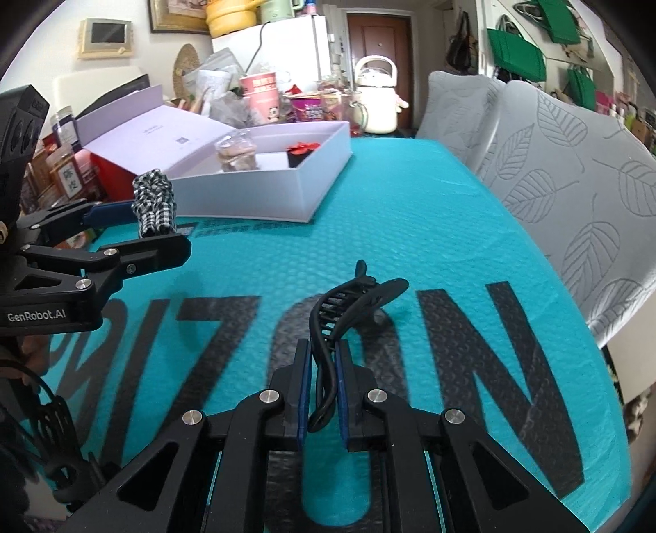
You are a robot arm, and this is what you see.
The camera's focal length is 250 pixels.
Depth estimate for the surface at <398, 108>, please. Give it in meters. 0.479
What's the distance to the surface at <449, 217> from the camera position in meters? 0.233
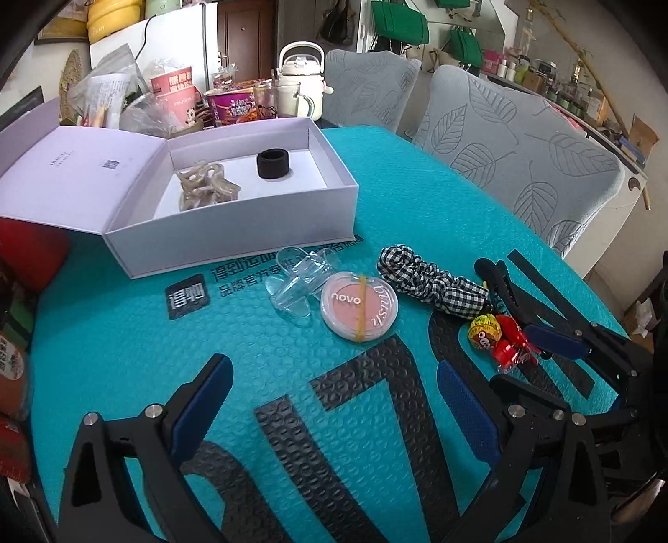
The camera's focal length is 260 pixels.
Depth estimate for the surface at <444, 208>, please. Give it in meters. 0.288
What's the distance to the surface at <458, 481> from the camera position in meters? 0.104
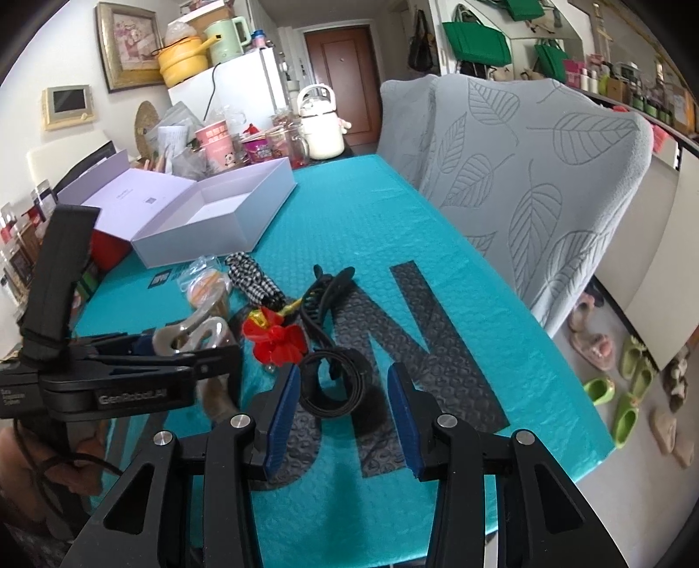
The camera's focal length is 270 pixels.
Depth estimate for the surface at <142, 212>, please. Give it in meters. 0.368
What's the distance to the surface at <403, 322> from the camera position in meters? 0.199
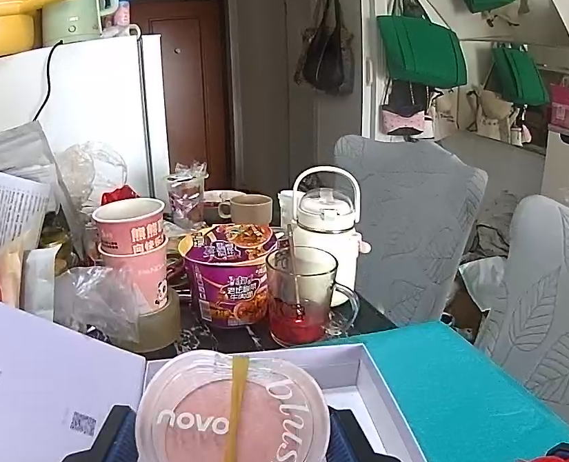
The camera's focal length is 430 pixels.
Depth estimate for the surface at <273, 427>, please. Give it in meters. 0.106
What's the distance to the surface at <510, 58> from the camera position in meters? 2.003
